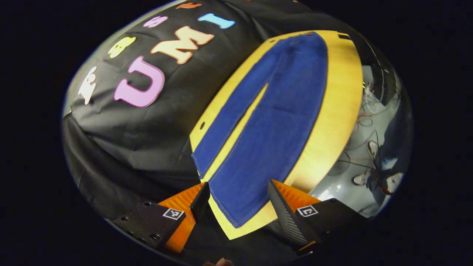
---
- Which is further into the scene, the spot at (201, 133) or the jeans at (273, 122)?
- The spot at (201, 133).
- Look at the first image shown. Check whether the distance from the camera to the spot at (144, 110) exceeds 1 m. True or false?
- False.
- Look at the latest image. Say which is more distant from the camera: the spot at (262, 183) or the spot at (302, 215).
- The spot at (262, 183).
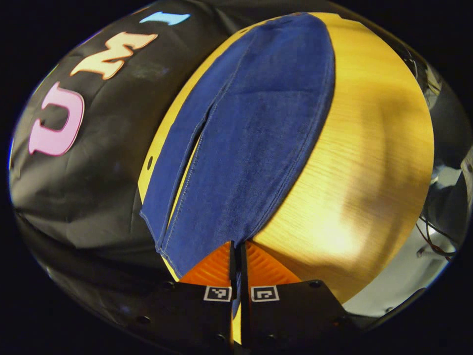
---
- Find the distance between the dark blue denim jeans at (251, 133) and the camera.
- 0.17 m.
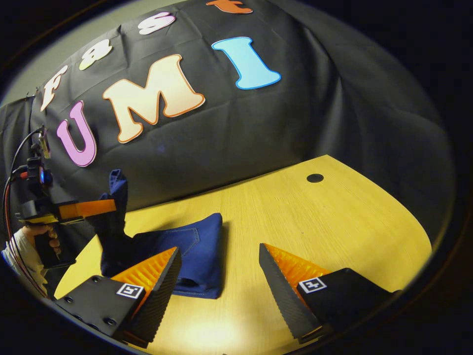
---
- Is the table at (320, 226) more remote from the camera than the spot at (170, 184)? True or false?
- False.
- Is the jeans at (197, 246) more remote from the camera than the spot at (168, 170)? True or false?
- False.
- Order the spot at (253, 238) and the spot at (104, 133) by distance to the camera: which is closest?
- The spot at (253, 238).
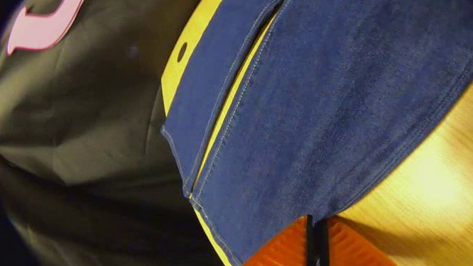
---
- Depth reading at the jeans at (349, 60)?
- 0.13 m.
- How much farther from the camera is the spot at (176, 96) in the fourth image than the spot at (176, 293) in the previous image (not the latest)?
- 0.24 m.
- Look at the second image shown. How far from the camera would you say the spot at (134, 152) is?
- 0.59 m.
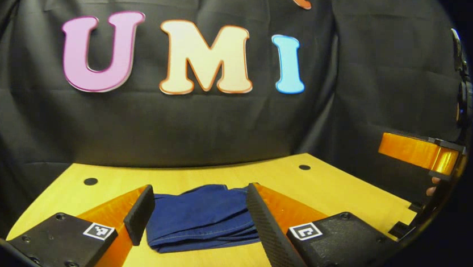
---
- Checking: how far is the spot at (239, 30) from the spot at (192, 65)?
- 0.24 m.
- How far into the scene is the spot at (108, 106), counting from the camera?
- 0.47 m.
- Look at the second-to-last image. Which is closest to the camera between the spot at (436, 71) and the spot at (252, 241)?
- The spot at (436, 71).
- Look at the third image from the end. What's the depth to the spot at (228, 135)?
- 0.51 m.
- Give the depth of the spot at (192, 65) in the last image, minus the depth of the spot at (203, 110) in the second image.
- 0.25 m.
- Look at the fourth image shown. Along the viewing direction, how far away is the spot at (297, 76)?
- 0.17 m.
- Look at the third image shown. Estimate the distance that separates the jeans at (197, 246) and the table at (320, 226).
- 0.26 m.
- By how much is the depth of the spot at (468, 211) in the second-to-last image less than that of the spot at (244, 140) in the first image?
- 0.27 m.
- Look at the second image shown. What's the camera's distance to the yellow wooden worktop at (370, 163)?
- 0.08 m.
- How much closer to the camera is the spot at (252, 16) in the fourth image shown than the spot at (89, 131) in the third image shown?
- 0.13 m.
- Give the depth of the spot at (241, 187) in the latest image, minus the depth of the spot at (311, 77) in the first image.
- 0.38 m.
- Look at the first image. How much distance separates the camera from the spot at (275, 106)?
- 0.29 m.
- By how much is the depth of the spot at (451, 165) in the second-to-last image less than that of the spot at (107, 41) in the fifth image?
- 0.32 m.
